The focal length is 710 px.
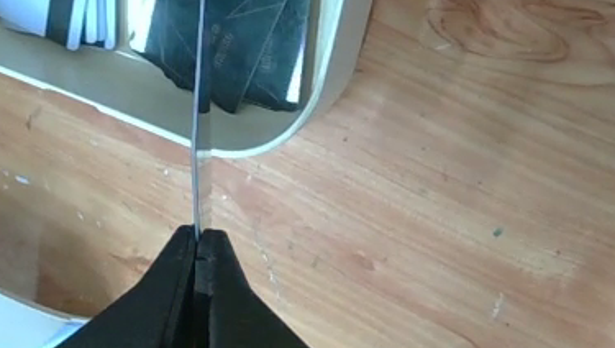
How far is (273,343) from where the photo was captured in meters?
0.086

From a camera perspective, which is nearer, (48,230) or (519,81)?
(519,81)

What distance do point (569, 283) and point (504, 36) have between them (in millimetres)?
88

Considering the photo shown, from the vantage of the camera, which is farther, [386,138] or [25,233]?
[25,233]

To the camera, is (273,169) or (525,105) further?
(273,169)

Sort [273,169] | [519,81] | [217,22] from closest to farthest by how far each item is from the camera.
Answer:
1. [519,81]
2. [217,22]
3. [273,169]

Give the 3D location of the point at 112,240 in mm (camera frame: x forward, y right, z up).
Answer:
(329, -93, -32)

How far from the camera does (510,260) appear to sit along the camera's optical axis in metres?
0.258

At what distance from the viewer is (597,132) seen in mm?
235

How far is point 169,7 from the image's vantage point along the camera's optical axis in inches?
10.50

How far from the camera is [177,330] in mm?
91

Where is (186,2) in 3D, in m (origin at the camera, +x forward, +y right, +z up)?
(0.262, -0.046, 0.065)

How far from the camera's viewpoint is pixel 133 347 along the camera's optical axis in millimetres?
82

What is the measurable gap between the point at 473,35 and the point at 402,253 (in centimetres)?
8.6

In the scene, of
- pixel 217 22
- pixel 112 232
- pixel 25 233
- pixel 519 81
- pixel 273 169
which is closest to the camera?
pixel 519 81

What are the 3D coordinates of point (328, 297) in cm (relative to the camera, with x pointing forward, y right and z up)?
(29.3, 0.8, -5.0)

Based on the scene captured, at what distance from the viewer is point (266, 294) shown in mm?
304

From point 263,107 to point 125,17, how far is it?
0.070 meters

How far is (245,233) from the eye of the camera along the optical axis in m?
0.299

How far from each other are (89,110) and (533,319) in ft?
0.661

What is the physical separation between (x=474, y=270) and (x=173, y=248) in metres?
0.164

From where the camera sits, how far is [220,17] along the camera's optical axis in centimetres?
25.9

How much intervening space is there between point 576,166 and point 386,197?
0.066 meters
